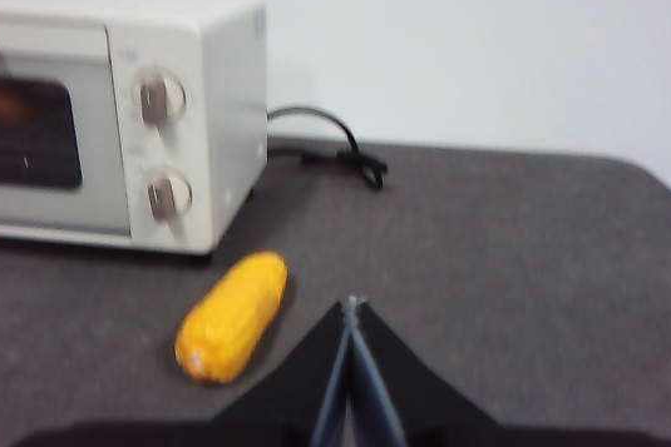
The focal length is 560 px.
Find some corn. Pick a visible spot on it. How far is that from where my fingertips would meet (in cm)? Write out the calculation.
Where the fingertips would meet: pixel (354, 314), depth ≈ 13.4 cm
Corn: pixel (221, 332), depth ≈ 34.3 cm
Forward = object depth − fingertip depth = 34.3 − 13.4 = 20.9 cm
Right of the fingertips ≈ -8.1 cm
Down from the fingertips ≈ 5.1 cm
Distance = √(forward² + right² + down²) = √(20.9² + (-8.1)² + 5.1²) = 23.0 cm
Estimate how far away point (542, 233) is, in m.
0.590
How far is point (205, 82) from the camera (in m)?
0.393
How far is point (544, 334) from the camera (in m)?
0.430
